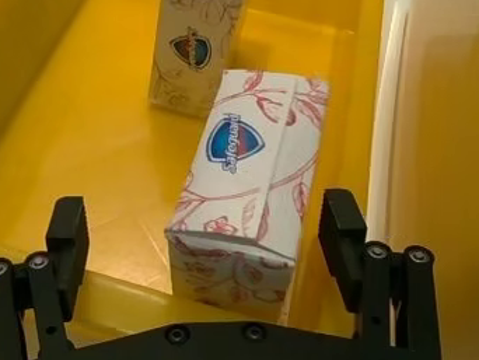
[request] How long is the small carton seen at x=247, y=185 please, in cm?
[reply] I'd say 7.2 centimeters.
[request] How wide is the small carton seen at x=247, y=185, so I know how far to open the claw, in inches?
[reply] 1.3 inches
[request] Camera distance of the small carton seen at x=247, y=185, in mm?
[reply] The small carton seen at x=247, y=185 sits about 144 millimeters away.
